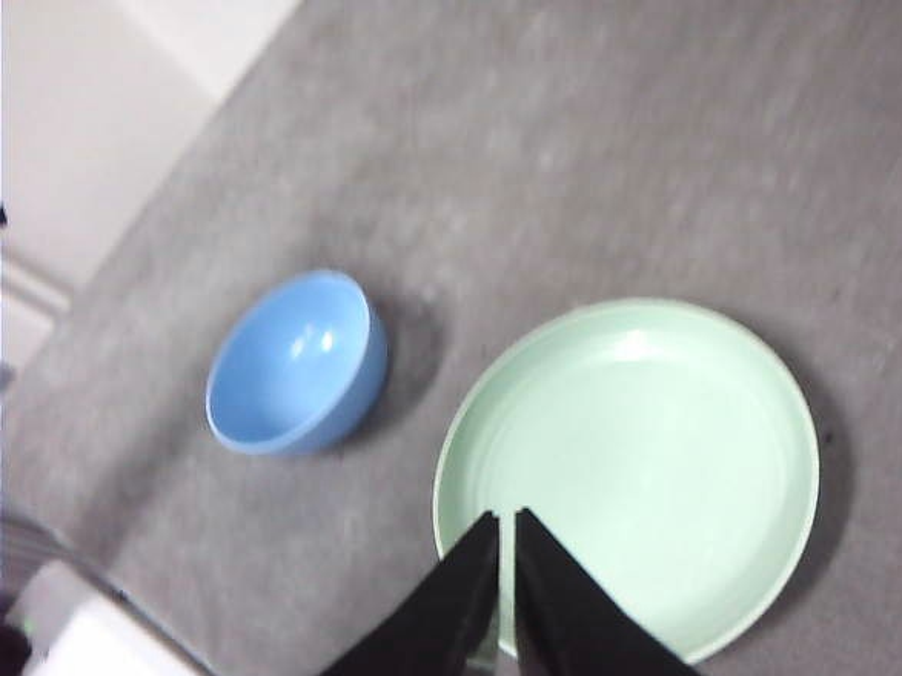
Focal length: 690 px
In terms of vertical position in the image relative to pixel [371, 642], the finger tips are further up.
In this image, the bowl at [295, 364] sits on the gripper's left.
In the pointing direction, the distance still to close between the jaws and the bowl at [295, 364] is 38.3 cm.
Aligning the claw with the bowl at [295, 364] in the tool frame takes 15.7 cm left and 11.5 cm down.
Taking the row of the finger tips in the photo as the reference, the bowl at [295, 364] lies above it.
